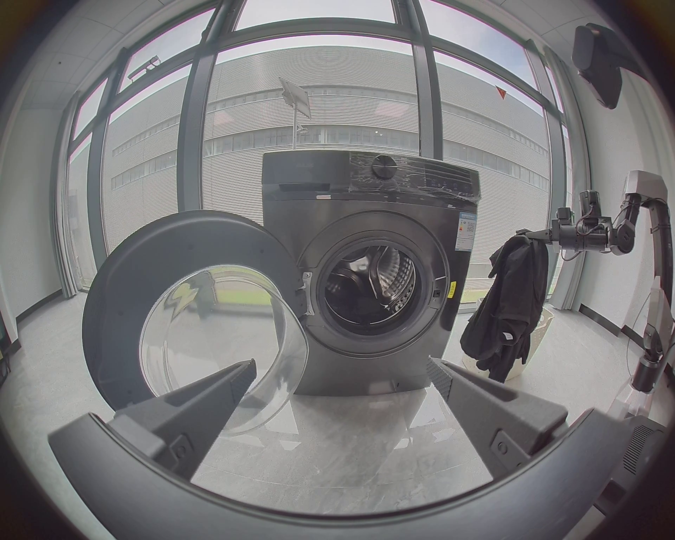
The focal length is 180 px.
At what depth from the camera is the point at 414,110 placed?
855mm

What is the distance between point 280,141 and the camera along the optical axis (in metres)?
0.916

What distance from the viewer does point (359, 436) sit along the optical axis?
47.8cm

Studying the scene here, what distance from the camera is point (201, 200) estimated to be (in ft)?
3.237

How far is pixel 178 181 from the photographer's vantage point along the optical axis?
82.0 centimetres

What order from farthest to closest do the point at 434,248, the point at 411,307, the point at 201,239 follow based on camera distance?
1. the point at 411,307
2. the point at 434,248
3. the point at 201,239

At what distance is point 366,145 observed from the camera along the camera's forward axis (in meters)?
0.927

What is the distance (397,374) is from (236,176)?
1.338m

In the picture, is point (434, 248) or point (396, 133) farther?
point (396, 133)

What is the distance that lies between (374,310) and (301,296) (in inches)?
11.69

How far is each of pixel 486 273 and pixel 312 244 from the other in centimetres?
144.1

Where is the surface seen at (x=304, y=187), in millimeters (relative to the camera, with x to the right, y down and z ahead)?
(-75, -191, 403)

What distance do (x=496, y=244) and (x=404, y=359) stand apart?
124.0cm

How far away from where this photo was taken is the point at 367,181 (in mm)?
396

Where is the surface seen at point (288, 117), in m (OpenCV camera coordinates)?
(-0.291, -0.907, 0.875)

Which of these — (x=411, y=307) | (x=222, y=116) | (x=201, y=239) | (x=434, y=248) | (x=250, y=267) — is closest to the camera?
(x=201, y=239)

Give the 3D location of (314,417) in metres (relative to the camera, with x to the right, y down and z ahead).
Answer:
(-0.082, 0.543, 0.551)

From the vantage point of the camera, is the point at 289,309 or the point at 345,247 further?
the point at 345,247

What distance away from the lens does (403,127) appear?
2.921 ft

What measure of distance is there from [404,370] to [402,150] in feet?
3.750

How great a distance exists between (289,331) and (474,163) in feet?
4.696

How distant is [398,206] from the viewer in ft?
1.384

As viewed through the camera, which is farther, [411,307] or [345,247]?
[411,307]
